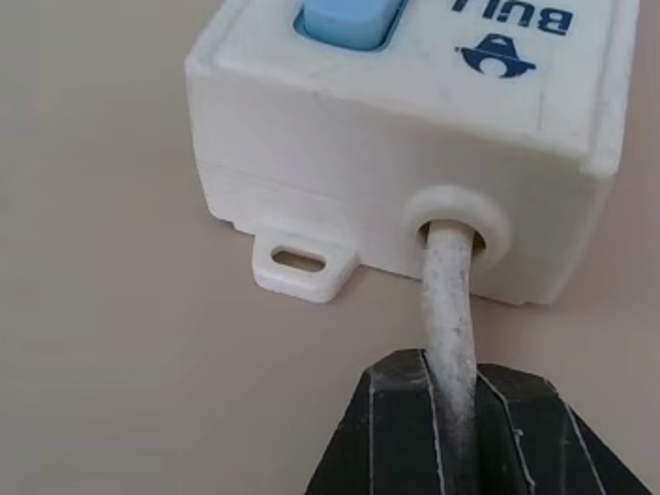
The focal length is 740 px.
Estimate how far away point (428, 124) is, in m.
0.096
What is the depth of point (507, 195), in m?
0.102
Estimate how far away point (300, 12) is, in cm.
10.4
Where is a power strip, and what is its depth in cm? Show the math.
Position in the image: (437, 47)
Edge pixels: (186, 77), (628, 82)
Apparent span = √((628 - 186)² + (82 - 77)²) = 442 px
Physical span ≈ 6.4 cm
Distance from the camera = focal length · physical span / apparent span = 740 · 6.4 / 442 = 10.7 cm
